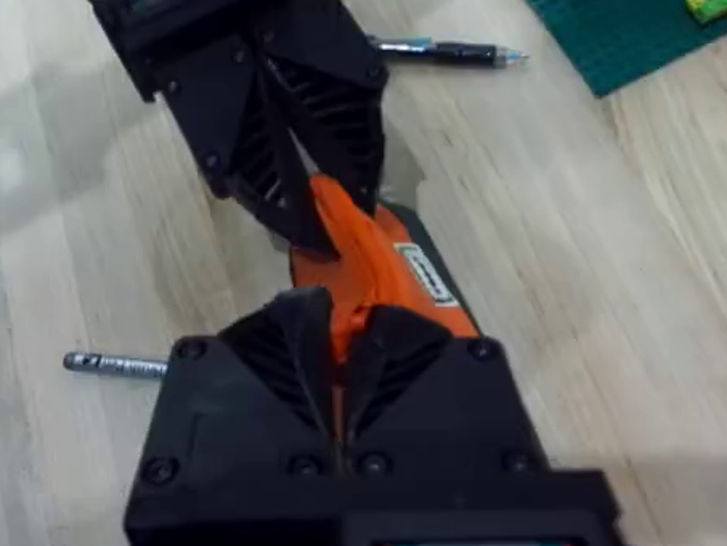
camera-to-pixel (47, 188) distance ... 36.7cm
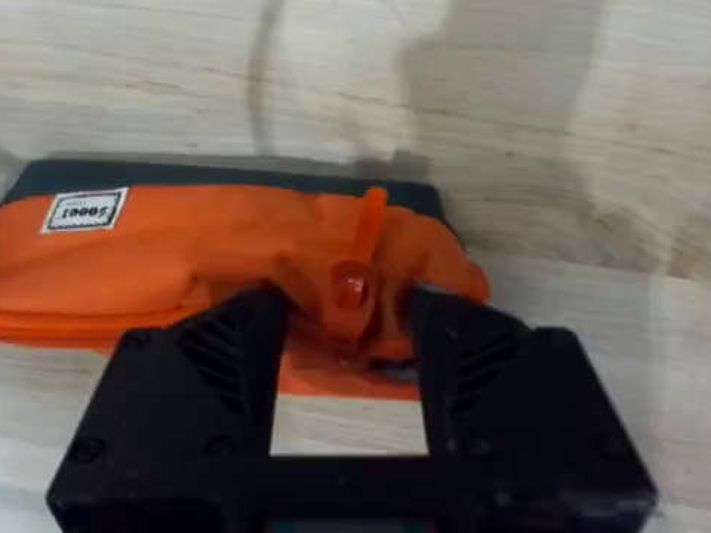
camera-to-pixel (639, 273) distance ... 25.5cm
